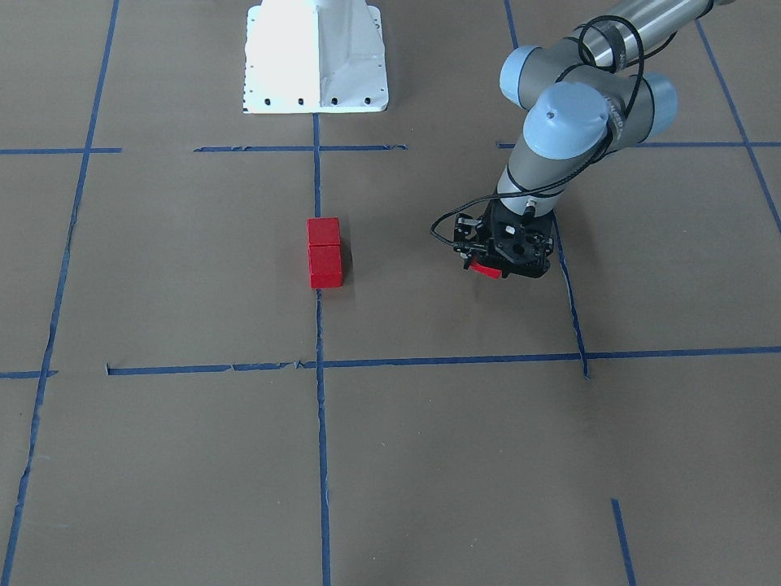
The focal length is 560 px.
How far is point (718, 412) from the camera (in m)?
0.832
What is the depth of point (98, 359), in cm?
82.2
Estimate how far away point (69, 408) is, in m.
0.790
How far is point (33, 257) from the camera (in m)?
0.884
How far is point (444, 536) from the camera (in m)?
0.747
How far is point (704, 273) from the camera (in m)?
0.928
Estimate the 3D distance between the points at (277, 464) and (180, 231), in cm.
40.8
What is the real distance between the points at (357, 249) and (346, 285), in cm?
6.8
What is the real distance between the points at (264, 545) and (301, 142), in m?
0.658
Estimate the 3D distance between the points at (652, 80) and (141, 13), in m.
0.956
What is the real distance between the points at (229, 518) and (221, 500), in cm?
2.6
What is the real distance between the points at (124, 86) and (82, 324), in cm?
46.4
